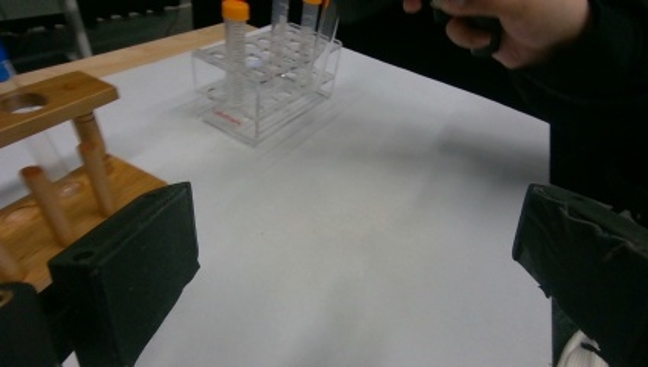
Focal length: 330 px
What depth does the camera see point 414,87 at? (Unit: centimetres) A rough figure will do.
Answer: about 51 cm
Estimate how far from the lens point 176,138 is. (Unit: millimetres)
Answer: about 324 mm
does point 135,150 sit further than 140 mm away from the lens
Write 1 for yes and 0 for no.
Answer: 1
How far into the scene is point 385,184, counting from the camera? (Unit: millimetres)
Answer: about 323 mm
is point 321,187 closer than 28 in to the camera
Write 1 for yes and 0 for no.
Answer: 1
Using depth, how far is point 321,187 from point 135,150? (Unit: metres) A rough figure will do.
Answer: about 0.17 m
